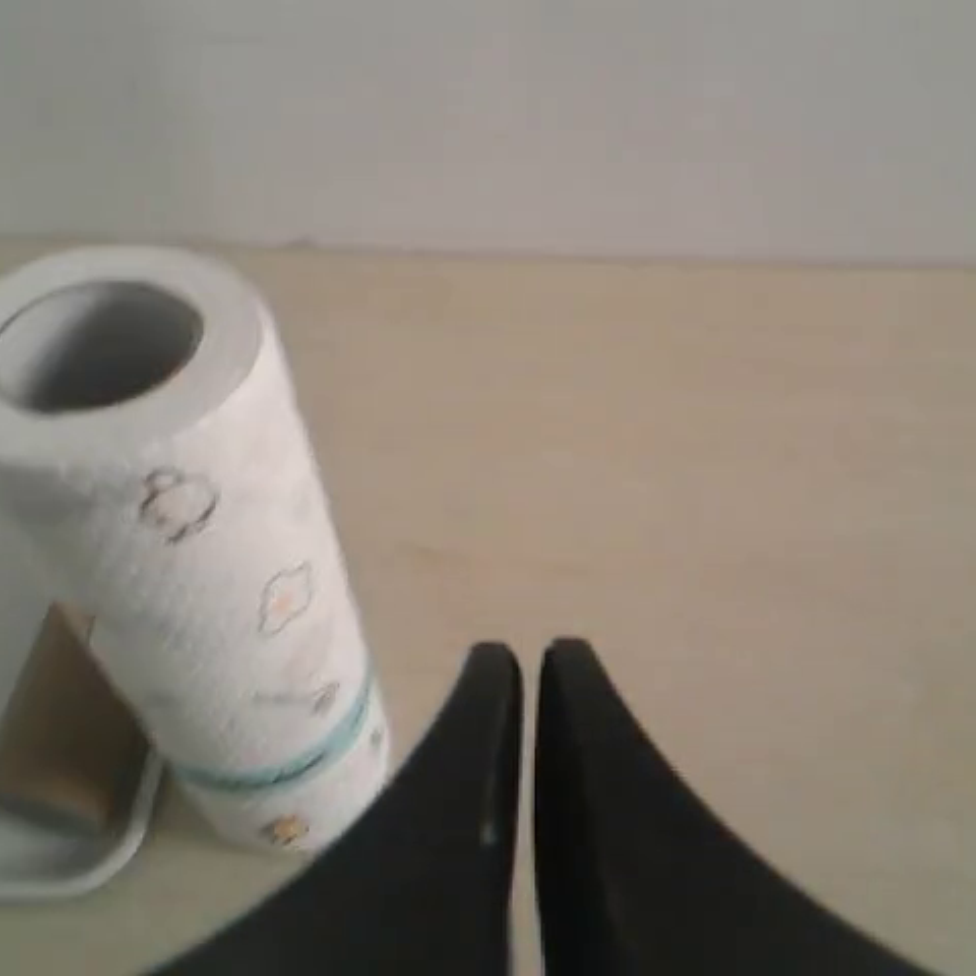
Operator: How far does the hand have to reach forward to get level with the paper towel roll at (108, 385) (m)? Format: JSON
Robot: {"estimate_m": 0.166}
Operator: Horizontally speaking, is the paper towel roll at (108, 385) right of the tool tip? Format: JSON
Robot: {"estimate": false}
